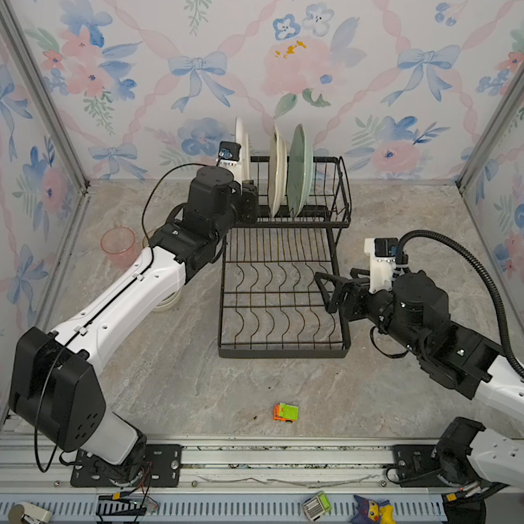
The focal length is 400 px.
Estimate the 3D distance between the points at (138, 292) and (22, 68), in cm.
73.5
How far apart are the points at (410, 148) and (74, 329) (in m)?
1.045
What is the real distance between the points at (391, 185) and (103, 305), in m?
1.000
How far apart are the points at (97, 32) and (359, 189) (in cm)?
82.1
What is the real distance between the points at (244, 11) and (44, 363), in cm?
80.3
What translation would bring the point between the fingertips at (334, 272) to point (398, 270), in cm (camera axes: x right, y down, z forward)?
7.6, -1.7, -11.4
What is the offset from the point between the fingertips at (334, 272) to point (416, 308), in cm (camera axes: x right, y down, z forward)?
6.8, 2.3, -20.5
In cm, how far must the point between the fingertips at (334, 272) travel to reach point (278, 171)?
21.7
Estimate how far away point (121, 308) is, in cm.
48.5
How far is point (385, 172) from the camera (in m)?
1.253
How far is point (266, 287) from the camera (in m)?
0.975
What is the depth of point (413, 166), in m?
1.231
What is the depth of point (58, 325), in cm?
45.7
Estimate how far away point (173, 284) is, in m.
0.549
